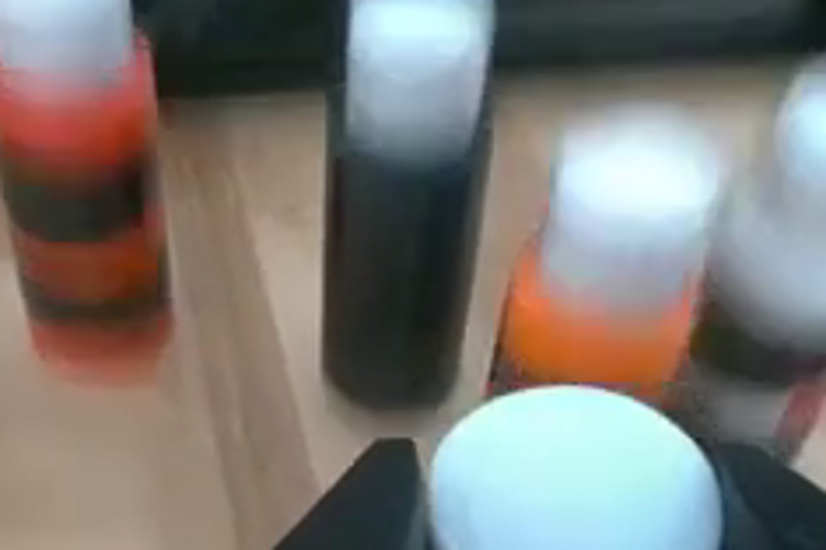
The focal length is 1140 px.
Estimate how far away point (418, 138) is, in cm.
21.4
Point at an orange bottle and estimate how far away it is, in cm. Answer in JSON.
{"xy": [68, 96], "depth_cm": 21.5}
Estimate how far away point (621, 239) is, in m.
0.177
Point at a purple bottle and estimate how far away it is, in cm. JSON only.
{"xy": [575, 488], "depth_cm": 10.0}
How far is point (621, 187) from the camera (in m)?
0.178
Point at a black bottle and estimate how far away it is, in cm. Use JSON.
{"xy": [411, 131], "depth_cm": 21.3}
